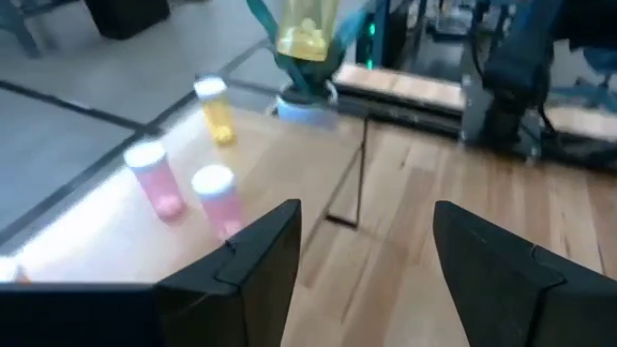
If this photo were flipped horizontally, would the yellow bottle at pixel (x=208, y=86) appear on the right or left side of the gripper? right
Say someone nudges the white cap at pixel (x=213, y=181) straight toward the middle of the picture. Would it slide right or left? right
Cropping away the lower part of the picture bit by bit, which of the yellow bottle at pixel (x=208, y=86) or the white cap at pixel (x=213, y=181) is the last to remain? the yellow bottle
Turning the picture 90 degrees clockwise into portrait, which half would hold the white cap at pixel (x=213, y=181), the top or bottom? top
